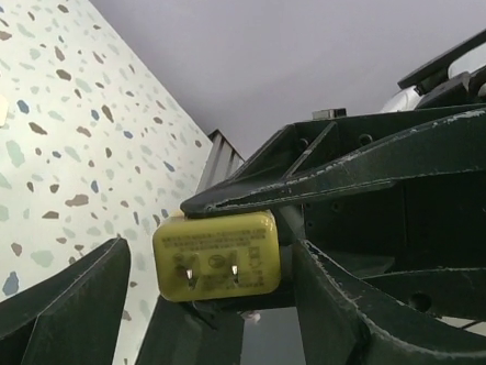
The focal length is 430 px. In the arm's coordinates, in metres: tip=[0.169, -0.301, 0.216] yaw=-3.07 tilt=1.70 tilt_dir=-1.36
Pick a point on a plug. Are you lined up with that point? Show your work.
Plug: pixel (216, 256)
Going straight down, the gripper lands at: (209, 247)
Gap right in the image: about -0.003 m
Gap up in the image: about -0.010 m
Image right, in the arm's axes = (cos(yaw), sin(yaw)) = (cos(-3.07), sin(-3.07)) = (-0.997, -0.072)
Image up, in the arm's axes = (-sin(yaw), cos(yaw)) = (0.072, -0.997)
Move = gap right * image right + gap up * image up = -0.003 * (-0.997, -0.072) + (-0.010) * (0.072, -0.997) = (0.002, 0.010) m
Target = tip + move = (0.169, -0.301) + (0.002, 0.010) = (0.171, -0.291) m
Length of the move = sqrt(0.002^2 + 0.010^2) = 0.010 m
Lined up (within 0.02 m)? 0.010 < 0.02, so yes
